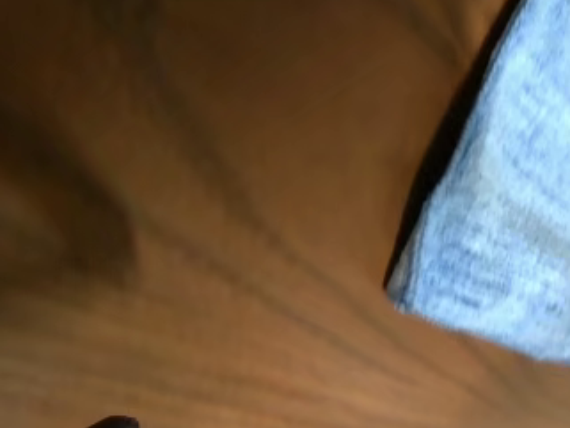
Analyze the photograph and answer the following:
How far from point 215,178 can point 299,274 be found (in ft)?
0.13

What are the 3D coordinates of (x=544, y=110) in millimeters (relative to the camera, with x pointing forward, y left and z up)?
(190, -90, 36)

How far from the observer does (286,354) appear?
0.17 m

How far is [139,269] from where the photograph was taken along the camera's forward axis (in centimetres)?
13.2

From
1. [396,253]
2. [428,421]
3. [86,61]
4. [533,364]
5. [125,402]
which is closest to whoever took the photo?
[86,61]

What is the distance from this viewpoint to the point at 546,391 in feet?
1.00

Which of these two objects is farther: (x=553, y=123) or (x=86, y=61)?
(x=553, y=123)

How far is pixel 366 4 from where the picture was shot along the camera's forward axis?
136 mm

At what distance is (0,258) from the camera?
0.12 meters

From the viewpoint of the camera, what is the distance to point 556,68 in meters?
0.18

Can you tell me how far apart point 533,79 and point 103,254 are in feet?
0.46

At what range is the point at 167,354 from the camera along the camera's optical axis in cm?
14.5

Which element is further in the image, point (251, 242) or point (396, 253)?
point (396, 253)

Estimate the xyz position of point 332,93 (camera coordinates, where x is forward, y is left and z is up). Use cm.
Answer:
(14.2, -1.2, 2.9)

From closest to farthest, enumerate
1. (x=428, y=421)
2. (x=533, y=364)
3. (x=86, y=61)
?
(x=86, y=61) → (x=428, y=421) → (x=533, y=364)

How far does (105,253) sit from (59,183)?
0.02 meters

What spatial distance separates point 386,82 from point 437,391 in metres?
0.14

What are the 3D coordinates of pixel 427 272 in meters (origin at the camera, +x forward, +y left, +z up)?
(0.177, -0.045, -0.019)

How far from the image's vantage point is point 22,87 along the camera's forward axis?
106 mm

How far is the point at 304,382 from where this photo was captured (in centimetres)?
17.8

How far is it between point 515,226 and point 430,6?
0.10m

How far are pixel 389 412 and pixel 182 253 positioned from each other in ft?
0.40

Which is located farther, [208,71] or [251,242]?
[251,242]
